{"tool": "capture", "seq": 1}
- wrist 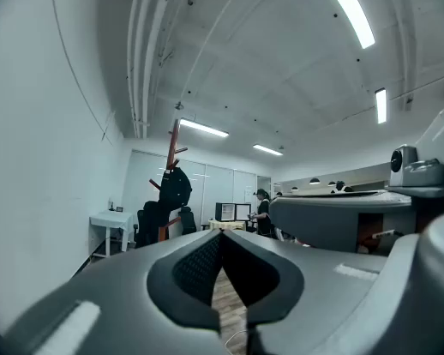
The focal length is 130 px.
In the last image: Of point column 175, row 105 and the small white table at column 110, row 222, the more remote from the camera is point column 175, row 105.
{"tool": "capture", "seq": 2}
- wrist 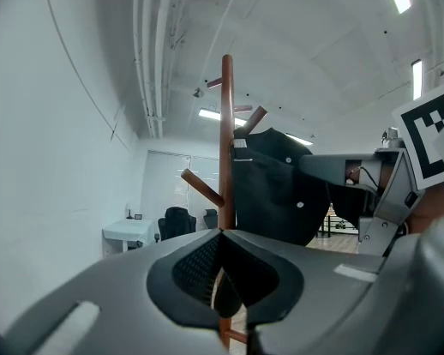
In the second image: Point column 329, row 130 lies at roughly 3.64 m from the camera.
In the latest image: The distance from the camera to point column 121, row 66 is 1.04 m.
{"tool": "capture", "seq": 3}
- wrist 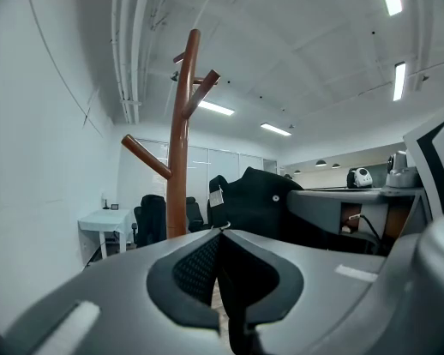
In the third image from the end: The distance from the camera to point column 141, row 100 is 1.72 m.
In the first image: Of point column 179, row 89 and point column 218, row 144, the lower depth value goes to point column 179, row 89.
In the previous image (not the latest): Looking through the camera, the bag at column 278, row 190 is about 0.15 m away.
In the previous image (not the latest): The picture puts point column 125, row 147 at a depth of 1.97 m.
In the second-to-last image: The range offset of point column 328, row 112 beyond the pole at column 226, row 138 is 2.70 m.
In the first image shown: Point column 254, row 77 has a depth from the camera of 2.19 m.
